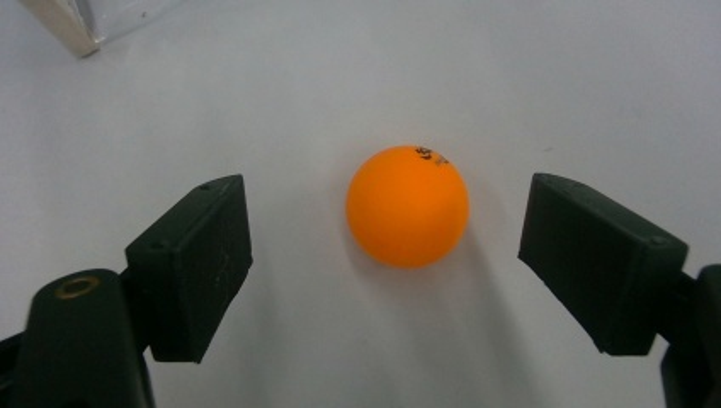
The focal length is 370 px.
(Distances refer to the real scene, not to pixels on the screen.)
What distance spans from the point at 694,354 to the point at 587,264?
23 mm

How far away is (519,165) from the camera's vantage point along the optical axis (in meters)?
0.14

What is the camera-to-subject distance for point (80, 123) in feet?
0.53

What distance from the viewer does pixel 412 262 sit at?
11.6 cm

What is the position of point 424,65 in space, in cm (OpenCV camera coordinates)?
(2.7, -5.9, 15.6)

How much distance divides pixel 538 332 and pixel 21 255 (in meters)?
0.20

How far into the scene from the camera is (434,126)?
0.15 meters

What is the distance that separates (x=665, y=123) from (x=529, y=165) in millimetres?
56

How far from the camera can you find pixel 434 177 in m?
0.11

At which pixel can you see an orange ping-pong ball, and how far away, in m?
[407, 206], 0.107 m

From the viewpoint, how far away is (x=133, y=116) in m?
0.16

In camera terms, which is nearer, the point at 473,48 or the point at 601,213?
the point at 601,213

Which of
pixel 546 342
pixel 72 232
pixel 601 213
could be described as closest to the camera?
pixel 601 213

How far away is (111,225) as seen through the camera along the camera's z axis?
0.491ft

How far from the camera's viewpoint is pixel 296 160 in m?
0.15

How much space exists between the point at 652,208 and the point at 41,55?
26.8 cm

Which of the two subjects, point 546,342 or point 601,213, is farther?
point 546,342

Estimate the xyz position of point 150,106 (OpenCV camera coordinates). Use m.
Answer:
(-0.091, -0.043, 0.160)
